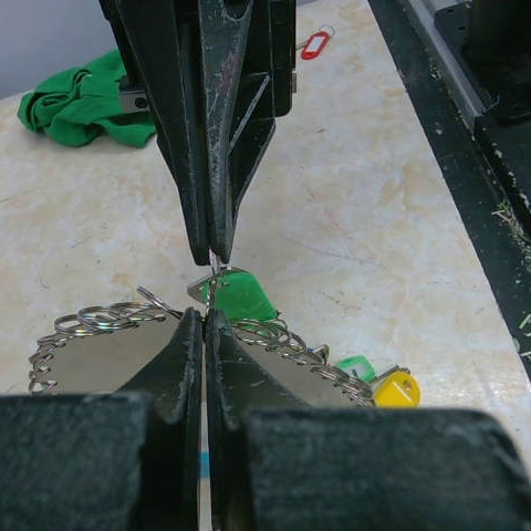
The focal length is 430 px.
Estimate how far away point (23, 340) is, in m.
0.38
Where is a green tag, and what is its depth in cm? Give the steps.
Position in the image: (356, 364)
Edge pixels: (343, 359), (374, 373)
Size in the image = √((374 − 343)² + (373 − 359)²) = 34 px
Actual size ≈ 2.0 cm
Depth = focal length × actual size / size in the image = 430 × 2.0 / 34 = 25.3 cm
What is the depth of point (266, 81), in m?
0.17
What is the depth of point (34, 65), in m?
0.75
